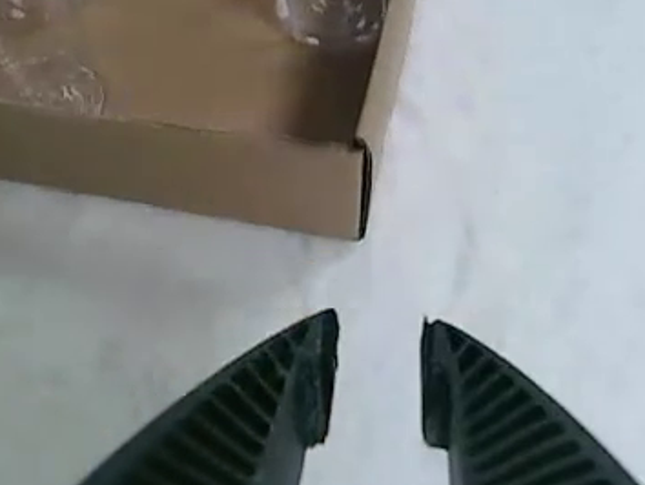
1. How far from the camera would you say the spot at (x=75, y=380) is?
8.7 inches
2. What's the spatial distance between the spot at (x=204, y=436) and the spot at (x=378, y=68)?
4.7 inches
3. The spot at (x=378, y=68) closer than 10 inches to the lens? (Y/N)
Y
4. Estimate the distance between the camera and the spot at (x=204, y=436).
4.1 inches
5. Find the distance between the spot at (x=556, y=301) and the spot at (x=75, y=380).
5.1 inches
6. Distance of the spot at (x=556, y=301) from camera < 6.8 inches? (Y/N)
N
